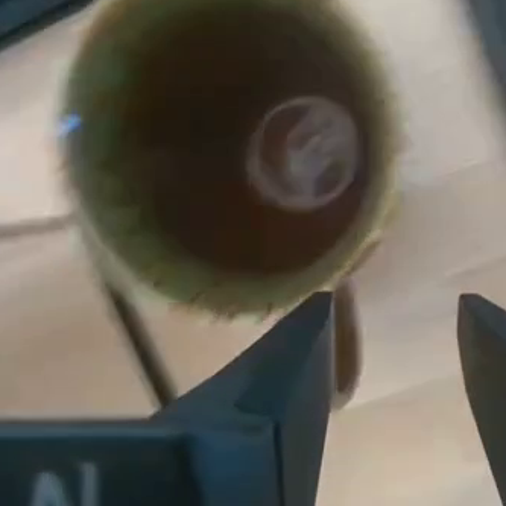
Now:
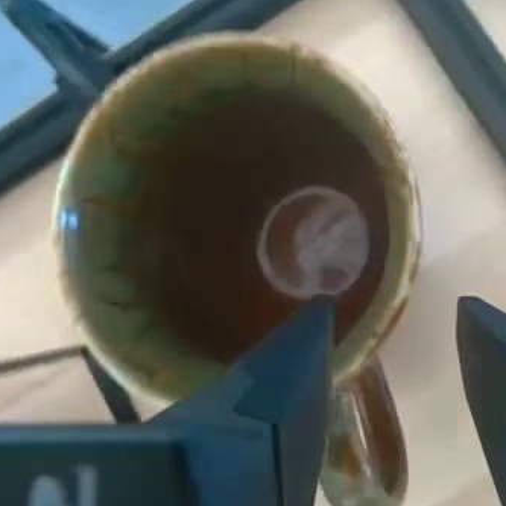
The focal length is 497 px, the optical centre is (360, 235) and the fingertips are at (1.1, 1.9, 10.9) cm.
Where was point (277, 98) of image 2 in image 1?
[277, 17]
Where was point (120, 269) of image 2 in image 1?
[115, 167]
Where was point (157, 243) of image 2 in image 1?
[150, 143]
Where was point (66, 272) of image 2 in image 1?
[64, 166]
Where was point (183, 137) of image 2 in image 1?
[180, 40]
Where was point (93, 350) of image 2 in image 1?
[88, 230]
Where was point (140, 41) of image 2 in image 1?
out of view
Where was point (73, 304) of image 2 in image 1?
[72, 195]
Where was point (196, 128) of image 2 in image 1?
[194, 32]
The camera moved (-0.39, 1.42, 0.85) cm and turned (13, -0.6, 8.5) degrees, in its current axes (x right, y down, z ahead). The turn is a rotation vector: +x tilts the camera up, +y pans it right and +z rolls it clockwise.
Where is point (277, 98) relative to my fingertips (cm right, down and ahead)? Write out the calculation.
Same point in image 1: (277, 17)
Lens distortion: small
Without the rotation = (277, 17) rotated by (-13, 0.6, -8.5) degrees = (266, 154)
Disparity in y = 154 - 98 = 56 px
Pixels from centre = 154 - 235 = -81 px
Depth = (focal length * move down - pixels from centre * move ahead) / disparity = (497 * 1.42 - (-81) * 0.85) / 56 = (705.74 - (-68.85)) / 56 = 774.59 / 56 = 13.8 cm
Right of the camera = (x - centre x) * depth / focal length = (277 - 360) * 13.8 / 497 = -2.3 cm
Down from the camera = (y - centre y) * depth / focal length = (98 - 235) * 13.8 / 497 = -3.8 cm
Offset = (right, down, depth) - fingertips = (-2.3, -3.8, 13.8) - (1.1, 1.9, 10.9) = (-3.4, -5.7, 2.9) cm
Between the fingers? no
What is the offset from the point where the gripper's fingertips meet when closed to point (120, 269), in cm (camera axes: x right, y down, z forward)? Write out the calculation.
Same point in image 1: (115, 167)
Lens distortion: small
Without the rotation = (115, 167) rotated by (-13, 0.6, -8.5) degrees = (122, 317)
Disparity in y = 317 - 269 = 48 px
Pixels from centre = 317 - 235 = 82 px
Depth = (focal length * move down - pixels from centre * move ahead) / disparity = (497 * 1.42 - 82 * 0.85) / 48 = (705.74 - 69.7) / 48 = 636.04 / 48 = 13.3 cm
Right of the camera = (x - centre x) * depth / focal length = (120 - 360) * 13.3 / 497 = -6.4 cm
Down from the camera = (y - centre y) * depth / focal length = (269 - 235) * 13.3 / 497 = 0.9 cm
Offset = (right, down, depth) - fingertips = (-6.4, 0.9, 13.3) - (1.1, 1.9, 10.9) = (-7.5, -1.0, 2.4) cm
Between the fingers? no
